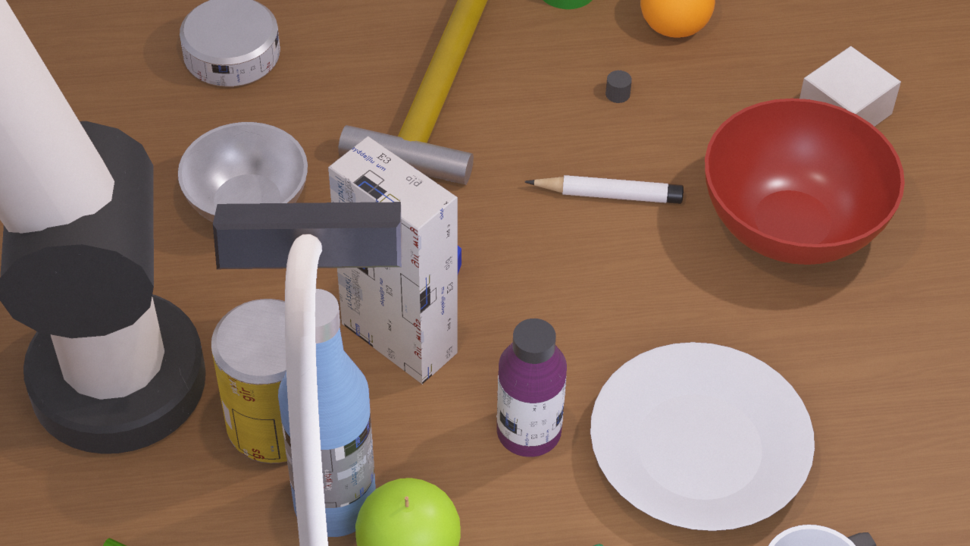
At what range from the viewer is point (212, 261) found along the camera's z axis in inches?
55.46

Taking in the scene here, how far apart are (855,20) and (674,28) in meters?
0.177

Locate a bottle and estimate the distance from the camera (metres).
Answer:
(531, 390), 1.231 metres

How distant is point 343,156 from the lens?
1232mm

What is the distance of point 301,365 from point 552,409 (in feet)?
1.593

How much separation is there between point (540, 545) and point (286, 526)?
0.183 m

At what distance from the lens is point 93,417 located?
4.175 feet

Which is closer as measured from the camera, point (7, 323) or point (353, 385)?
point (353, 385)

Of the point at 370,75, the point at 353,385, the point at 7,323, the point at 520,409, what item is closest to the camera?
the point at 353,385

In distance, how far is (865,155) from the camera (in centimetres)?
143.4

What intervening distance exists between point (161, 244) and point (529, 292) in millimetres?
301

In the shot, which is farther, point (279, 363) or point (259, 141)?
point (259, 141)

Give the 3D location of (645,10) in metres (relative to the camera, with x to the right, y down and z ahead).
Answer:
(0.142, -0.232, 1.551)

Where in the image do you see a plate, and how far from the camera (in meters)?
(702, 436), 1.305 meters

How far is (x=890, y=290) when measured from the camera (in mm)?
1399

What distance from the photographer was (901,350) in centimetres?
136.2

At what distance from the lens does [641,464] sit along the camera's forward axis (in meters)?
1.289

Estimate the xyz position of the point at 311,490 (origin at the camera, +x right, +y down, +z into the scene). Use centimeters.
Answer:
(-8.2, 10.2, 82.7)

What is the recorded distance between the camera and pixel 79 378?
126.8 centimetres
